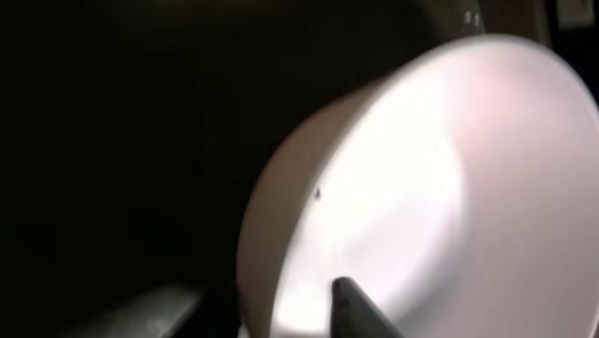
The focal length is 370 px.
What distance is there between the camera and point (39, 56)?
3.11 inches

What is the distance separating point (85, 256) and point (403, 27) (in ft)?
0.394

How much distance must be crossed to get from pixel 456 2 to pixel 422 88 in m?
0.052

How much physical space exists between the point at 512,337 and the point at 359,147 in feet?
0.279

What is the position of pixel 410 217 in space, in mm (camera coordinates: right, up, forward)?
(38, -17, 130)

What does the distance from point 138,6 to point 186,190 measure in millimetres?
48

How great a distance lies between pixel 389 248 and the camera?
0.425 feet

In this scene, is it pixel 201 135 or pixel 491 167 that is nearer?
pixel 201 135

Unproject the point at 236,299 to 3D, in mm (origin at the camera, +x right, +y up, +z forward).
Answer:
(-18, -38, 106)

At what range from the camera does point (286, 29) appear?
0.353 ft

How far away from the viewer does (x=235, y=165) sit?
0.346ft

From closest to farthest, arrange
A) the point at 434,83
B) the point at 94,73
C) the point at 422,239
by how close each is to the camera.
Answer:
1. the point at 94,73
2. the point at 434,83
3. the point at 422,239

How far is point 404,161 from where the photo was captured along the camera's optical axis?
4.81 inches

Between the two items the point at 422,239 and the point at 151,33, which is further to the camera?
the point at 422,239

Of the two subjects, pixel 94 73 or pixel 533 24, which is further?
pixel 533 24

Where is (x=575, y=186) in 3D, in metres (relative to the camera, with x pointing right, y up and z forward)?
(0.084, -0.005, 0.117)

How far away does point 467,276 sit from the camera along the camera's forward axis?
0.138 meters

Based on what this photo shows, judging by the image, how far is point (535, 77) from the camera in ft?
0.317

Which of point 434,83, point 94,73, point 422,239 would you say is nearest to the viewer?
point 94,73

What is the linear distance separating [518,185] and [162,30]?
0.119m

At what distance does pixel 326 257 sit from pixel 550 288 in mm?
80

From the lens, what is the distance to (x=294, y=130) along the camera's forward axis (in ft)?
0.373

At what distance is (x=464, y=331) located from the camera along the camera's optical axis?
13.4cm
